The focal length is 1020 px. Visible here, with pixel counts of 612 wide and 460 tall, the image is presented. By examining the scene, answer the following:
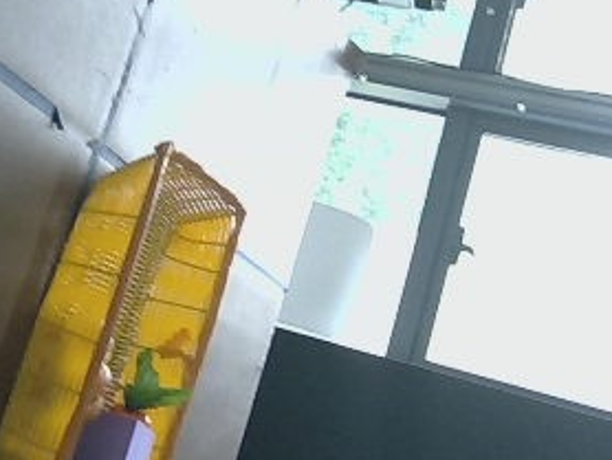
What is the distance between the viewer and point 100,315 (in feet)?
2.33

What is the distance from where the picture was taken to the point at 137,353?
2.881 feet

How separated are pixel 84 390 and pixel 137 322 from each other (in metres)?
0.19

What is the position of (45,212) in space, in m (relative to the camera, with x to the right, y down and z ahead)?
(-0.180, -0.012, 0.697)

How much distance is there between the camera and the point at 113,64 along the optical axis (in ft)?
2.44

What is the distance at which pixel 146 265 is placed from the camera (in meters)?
0.85

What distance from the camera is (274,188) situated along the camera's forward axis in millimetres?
1187

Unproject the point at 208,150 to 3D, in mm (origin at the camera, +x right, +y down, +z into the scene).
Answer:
(-93, -75, 965)

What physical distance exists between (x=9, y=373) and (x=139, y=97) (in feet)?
0.78

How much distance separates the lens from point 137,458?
82.5 cm

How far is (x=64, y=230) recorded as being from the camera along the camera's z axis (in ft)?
2.40

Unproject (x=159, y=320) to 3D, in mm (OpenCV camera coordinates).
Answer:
(-128, 78, 897)

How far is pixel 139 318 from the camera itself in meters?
0.88

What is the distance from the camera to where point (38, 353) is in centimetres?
71.4
